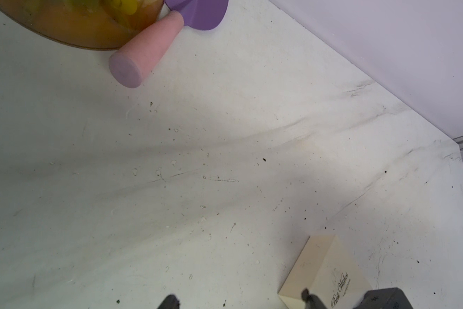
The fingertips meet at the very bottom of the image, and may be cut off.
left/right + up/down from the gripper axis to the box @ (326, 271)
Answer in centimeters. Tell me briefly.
Move the gripper 8.0 cm right and 9.8 cm down.
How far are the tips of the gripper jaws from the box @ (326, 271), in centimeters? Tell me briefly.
Straight-line range from the fingertips to the box @ (326, 271): 16.6 cm.
